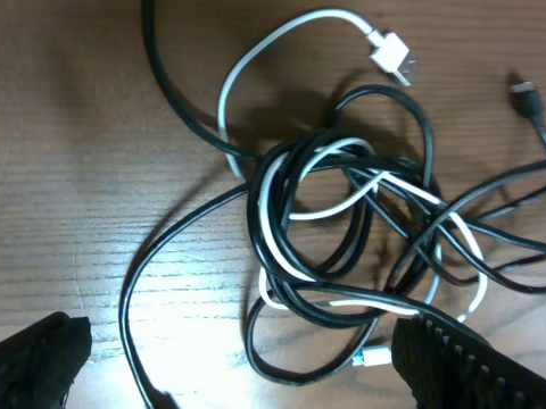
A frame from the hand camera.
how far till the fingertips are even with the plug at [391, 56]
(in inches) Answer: About 4.9 inches along the axis.
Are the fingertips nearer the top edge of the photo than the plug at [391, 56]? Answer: No.
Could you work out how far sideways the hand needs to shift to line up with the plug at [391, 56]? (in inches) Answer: Maybe 2.9 inches to the right.
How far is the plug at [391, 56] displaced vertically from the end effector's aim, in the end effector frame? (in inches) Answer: You need 2.3 inches up.
